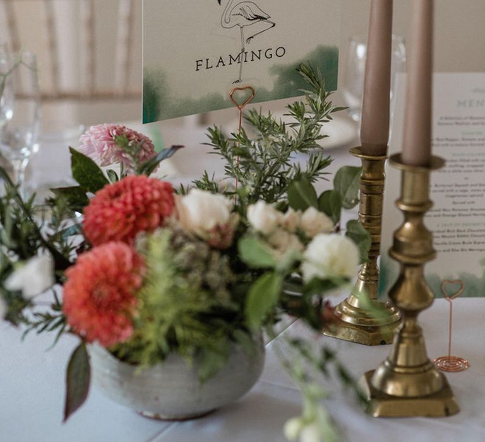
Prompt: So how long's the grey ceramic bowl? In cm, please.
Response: 13.1 centimetres

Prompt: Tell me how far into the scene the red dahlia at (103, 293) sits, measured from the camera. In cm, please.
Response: 83.1 centimetres

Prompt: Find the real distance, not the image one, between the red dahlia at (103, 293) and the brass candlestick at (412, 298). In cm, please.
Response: 26.6 centimetres

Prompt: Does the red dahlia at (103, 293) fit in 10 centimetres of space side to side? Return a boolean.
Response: true

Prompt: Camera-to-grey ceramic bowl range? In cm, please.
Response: 89.4 centimetres

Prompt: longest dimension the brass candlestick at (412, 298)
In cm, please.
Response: 21.2 centimetres

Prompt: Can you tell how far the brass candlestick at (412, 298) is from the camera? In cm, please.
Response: 93.4 centimetres

